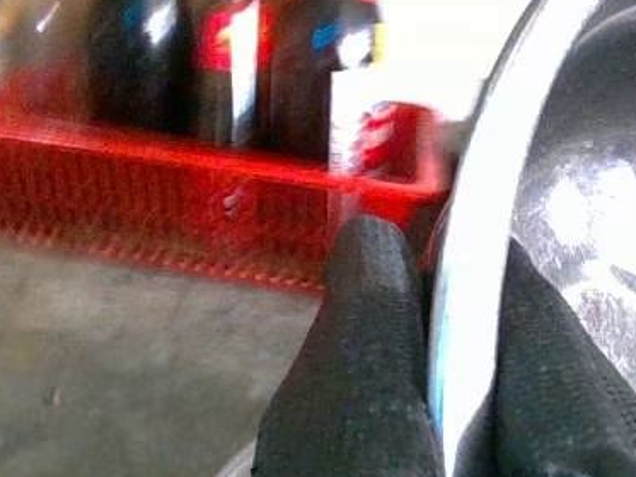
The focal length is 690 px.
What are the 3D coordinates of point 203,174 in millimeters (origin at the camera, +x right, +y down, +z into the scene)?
(-61, -35, 375)

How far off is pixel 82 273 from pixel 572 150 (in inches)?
12.15

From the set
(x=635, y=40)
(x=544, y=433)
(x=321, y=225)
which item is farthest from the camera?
(x=321, y=225)

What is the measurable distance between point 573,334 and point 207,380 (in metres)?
0.269

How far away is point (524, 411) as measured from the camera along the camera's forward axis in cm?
6.1

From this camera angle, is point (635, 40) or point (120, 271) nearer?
point (635, 40)

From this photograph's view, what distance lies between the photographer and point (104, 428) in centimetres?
28.4

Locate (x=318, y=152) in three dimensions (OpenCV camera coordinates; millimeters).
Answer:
(0, -47, 376)

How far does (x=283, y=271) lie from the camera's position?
40.9 centimetres

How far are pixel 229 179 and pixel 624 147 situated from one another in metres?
0.260

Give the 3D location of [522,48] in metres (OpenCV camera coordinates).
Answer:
(0.023, -0.021, 0.075)

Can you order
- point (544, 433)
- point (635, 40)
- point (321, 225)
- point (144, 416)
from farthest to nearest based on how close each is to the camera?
point (321, 225) → point (144, 416) → point (635, 40) → point (544, 433)

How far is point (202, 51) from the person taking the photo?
0.386 metres

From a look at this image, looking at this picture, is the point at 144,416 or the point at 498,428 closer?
the point at 498,428

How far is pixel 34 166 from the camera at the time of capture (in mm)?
395

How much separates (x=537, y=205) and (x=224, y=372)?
0.733 ft

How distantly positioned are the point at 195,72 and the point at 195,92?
0.042 ft

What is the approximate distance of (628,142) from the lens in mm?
137

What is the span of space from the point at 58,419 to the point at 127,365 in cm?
4.2

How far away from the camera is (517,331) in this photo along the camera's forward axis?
67 mm

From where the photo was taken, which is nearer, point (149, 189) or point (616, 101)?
point (616, 101)

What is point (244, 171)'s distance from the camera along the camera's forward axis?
366 millimetres

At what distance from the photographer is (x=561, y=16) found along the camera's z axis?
7.7 centimetres
